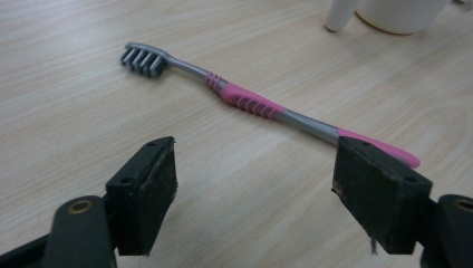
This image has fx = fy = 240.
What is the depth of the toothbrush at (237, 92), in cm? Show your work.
Actual span ≈ 18.8 cm
Edge pixels: (125, 52), (418, 159)
Apparent span = √((418 − 125)² + (159 − 52)²) = 312 px
Depth = focal length × actual span ÷ apparent span = 240 × 18.8 ÷ 312 = 14.5 cm
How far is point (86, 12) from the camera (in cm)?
17.4
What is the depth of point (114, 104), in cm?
13.9
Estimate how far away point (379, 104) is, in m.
0.162
